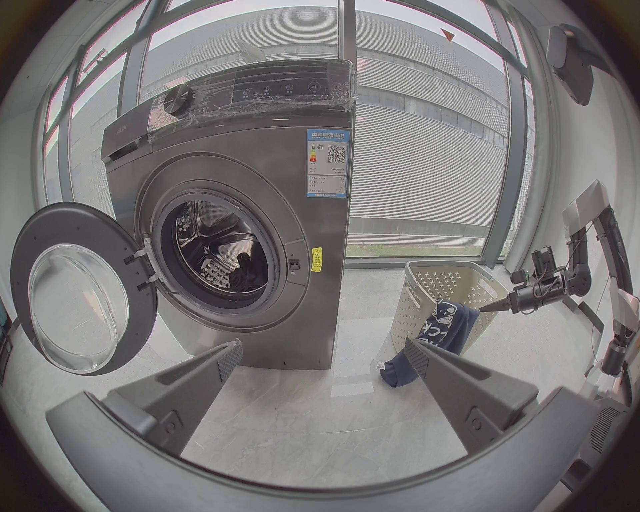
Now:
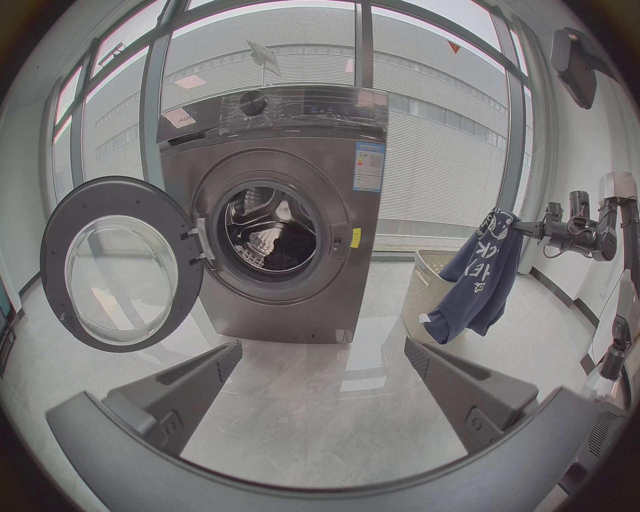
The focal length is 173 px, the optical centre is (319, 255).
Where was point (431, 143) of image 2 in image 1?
[426, 137]
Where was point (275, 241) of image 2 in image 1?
[239, 256]
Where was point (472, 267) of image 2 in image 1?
moved
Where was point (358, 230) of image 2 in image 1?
[318, 250]
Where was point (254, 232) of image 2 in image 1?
[223, 244]
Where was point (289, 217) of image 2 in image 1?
hidden
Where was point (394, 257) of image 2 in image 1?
[386, 264]
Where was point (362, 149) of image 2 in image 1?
[315, 138]
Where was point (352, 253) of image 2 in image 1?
[314, 278]
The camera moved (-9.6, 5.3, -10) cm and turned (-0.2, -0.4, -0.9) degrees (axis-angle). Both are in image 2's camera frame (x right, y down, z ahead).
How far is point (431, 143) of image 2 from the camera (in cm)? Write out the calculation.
In image 1: (426, 137)
Lens distortion: too large to triangulate
Depth by eye ≈ 95.9 cm
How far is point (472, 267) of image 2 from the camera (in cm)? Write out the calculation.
In image 1: it moved, so can't triangulate
Depth by eye ≈ 34.5 cm
